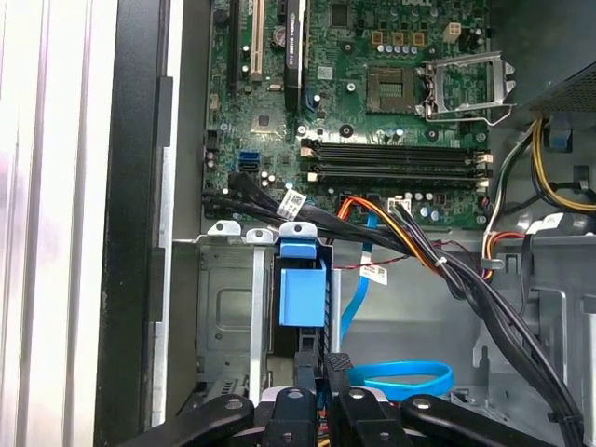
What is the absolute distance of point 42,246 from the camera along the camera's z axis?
326 mm

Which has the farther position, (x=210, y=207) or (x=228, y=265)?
(x=228, y=265)

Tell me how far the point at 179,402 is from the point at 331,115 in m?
0.252

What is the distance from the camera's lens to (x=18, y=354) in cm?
32.0

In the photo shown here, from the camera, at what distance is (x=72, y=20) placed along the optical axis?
340mm

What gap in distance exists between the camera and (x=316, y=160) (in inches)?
12.21

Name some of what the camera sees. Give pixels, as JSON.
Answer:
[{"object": "blue flat cable", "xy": [405, 378]}]

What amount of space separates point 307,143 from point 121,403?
0.717 feet

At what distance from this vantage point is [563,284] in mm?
229

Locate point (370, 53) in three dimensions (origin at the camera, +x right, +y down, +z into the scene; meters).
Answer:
(0.065, -0.153, 0.323)

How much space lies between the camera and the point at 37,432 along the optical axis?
31.7cm

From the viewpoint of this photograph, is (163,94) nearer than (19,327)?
Yes

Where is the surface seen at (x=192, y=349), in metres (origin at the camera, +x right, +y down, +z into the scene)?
(-0.084, 0.099, 0.299)

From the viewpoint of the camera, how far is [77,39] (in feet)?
1.111

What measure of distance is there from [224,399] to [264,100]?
0.868ft

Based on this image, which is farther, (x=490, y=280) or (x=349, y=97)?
(x=349, y=97)

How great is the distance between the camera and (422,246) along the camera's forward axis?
0.261m

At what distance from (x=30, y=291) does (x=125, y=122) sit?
0.836ft
